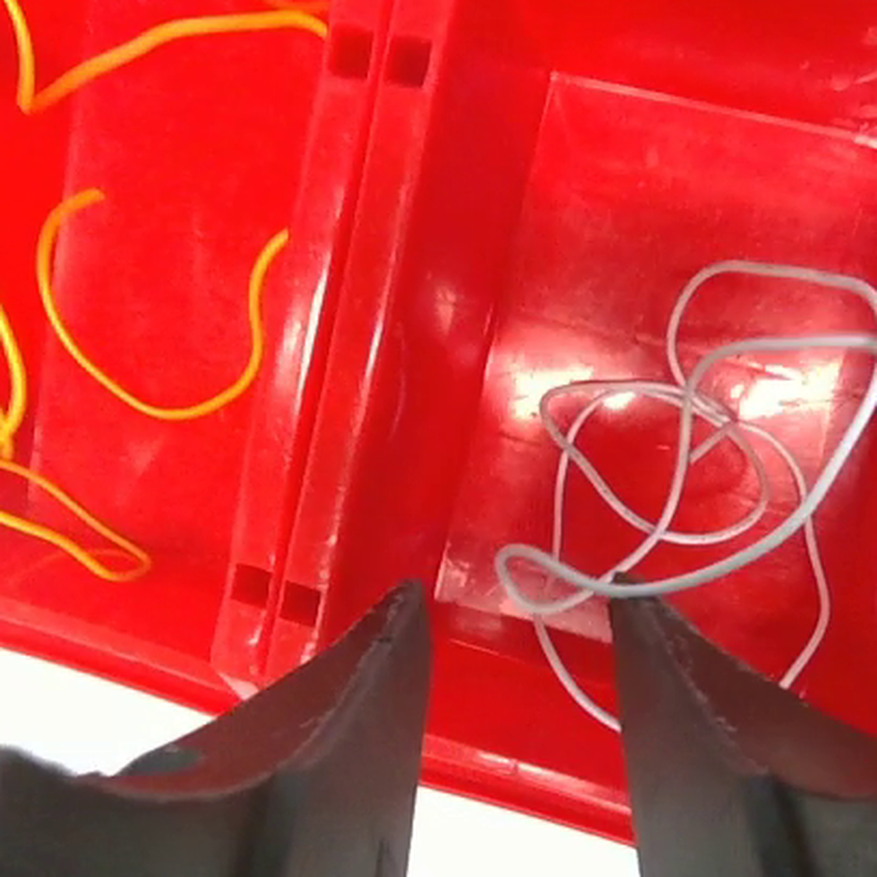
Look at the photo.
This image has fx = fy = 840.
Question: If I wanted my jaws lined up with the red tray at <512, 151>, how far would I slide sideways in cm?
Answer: left: 0.2 cm

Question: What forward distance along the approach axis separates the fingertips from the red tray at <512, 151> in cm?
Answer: ~8.7 cm

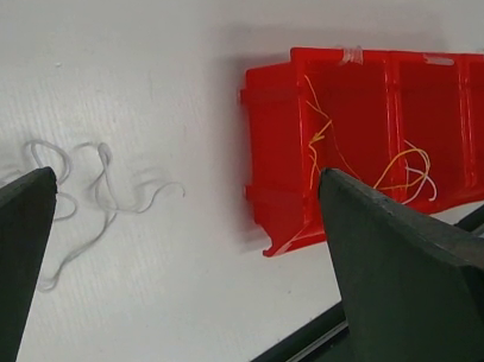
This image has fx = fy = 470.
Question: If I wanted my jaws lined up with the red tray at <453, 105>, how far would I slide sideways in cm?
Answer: right: 28.1 cm

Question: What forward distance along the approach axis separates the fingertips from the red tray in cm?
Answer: ~24.7 cm

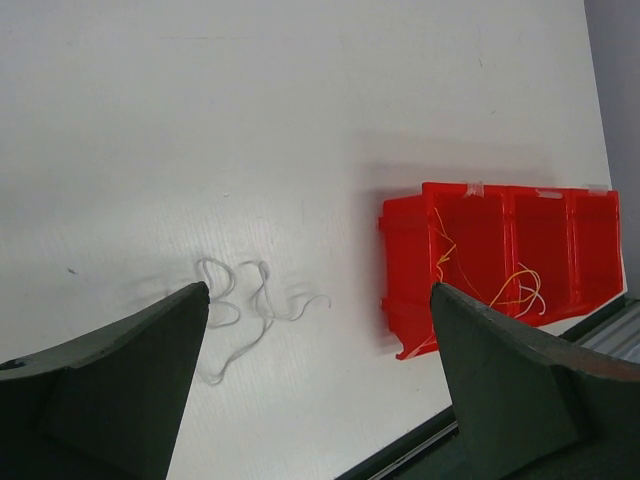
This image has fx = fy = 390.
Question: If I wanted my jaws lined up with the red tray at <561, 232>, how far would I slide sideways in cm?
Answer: right: 29.8 cm

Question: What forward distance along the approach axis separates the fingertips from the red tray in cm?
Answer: ~23.8 cm

